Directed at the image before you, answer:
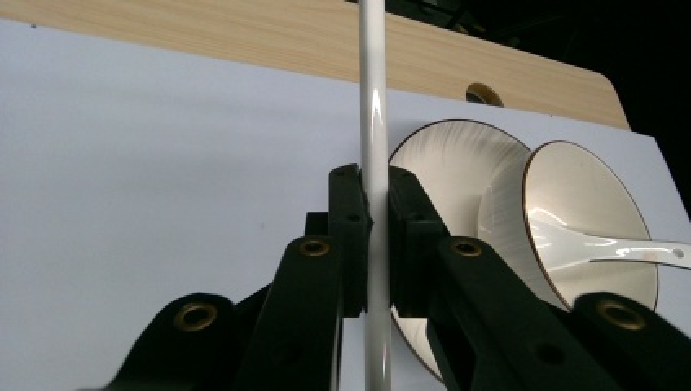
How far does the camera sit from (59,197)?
16.4 centimetres

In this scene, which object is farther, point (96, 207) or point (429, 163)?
point (429, 163)

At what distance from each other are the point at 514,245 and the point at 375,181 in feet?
0.41

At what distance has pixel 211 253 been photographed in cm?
18.4

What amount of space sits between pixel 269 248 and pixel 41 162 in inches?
4.55

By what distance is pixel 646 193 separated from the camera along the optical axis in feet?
1.25

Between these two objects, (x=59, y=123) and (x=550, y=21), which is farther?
(x=550, y=21)

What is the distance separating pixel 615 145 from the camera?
1.253 ft

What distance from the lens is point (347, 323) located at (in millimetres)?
203

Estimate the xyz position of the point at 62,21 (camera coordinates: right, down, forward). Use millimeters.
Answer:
(-171, -105, 213)

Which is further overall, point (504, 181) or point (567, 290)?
point (567, 290)

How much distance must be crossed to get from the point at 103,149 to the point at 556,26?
1424mm

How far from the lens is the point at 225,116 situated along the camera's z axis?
213 millimetres

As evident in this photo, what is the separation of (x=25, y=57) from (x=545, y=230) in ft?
1.02

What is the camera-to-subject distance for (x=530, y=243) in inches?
6.98

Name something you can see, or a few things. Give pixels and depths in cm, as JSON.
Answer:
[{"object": "stick", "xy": [372, 106], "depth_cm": 10.0}]

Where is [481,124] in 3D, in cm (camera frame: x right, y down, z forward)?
(9.8, -5.1, 25.5)

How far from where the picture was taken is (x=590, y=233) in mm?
240
